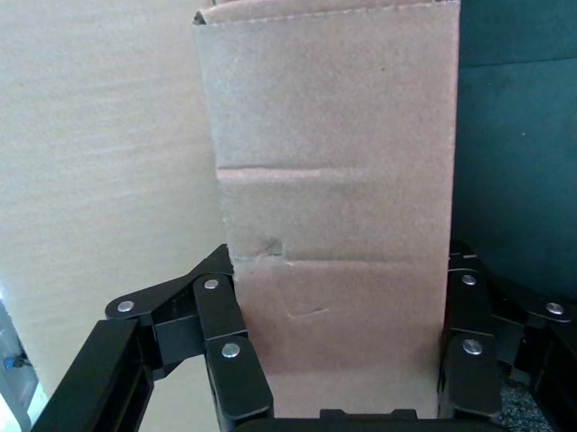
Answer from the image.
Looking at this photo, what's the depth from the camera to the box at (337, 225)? 10.7 centimetres
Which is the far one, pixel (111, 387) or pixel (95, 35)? Pixel (95, 35)
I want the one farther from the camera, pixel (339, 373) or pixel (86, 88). Pixel (86, 88)
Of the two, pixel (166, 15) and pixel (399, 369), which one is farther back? Pixel (166, 15)
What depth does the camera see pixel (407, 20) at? 8.8 centimetres
